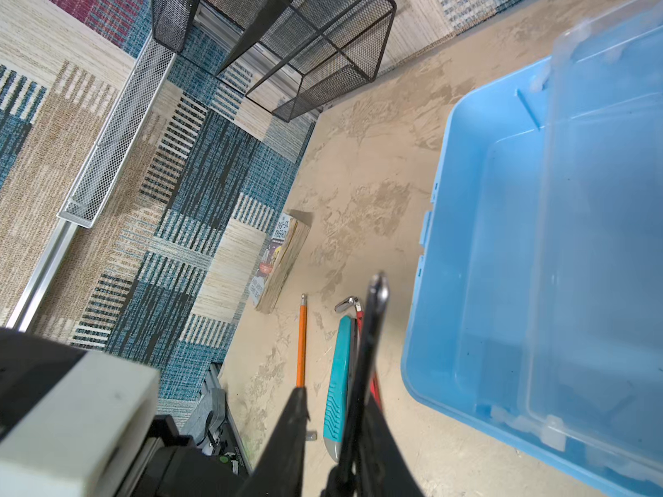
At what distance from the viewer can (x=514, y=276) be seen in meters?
0.253

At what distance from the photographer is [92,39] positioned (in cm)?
56.3

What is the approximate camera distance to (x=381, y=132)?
50.3cm

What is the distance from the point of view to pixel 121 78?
594 mm

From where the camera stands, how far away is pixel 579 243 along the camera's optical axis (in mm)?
224

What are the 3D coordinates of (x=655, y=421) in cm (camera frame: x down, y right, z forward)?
(9.6, 19.3, 16.9)

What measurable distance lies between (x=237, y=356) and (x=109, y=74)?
2.081ft

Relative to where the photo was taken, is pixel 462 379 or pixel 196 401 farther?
pixel 196 401

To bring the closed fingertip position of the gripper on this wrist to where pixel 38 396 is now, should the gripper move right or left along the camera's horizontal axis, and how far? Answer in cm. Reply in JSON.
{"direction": "left", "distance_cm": 6.9}

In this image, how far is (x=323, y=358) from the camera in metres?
0.421

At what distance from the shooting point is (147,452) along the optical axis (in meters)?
0.131

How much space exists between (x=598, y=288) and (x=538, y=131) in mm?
154

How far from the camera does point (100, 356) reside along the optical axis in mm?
83

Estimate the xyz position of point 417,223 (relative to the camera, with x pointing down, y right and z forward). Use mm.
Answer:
(-31, 111, 366)

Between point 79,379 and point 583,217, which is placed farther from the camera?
point 583,217

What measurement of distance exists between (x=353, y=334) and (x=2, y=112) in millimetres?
735

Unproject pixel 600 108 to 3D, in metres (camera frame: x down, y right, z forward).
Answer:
(-0.113, 0.232, 0.241)

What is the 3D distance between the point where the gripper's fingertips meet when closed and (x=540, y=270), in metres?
0.137

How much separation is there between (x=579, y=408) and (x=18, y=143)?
88.3 centimetres

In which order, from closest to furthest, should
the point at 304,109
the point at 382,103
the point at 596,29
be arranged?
the point at 596,29 → the point at 382,103 → the point at 304,109

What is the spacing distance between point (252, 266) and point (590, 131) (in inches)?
28.63

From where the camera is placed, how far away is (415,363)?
232mm

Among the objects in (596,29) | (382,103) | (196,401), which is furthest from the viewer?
(196,401)

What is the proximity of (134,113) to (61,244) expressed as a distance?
29.0 cm

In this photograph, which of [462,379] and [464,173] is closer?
[462,379]

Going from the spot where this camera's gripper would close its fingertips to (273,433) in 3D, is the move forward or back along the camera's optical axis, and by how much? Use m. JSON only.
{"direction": "back", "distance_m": 0.021}

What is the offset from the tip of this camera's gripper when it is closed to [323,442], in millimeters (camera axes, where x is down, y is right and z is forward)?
(185, -9, 270)
